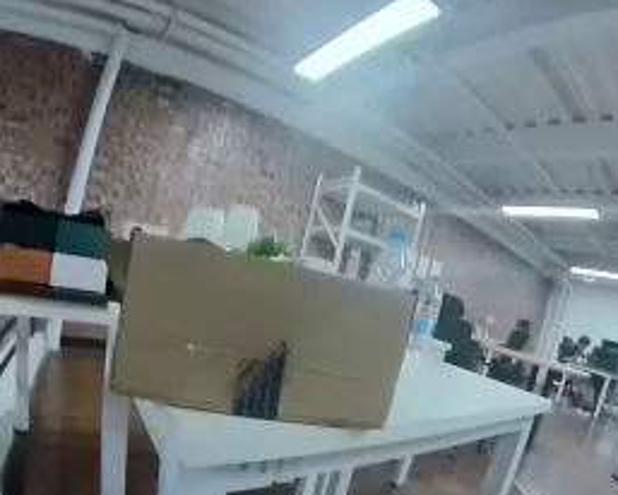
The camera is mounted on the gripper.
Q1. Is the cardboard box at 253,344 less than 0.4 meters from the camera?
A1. yes

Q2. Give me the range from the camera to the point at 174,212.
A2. 3.33 meters

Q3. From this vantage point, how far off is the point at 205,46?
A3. 3.08 meters

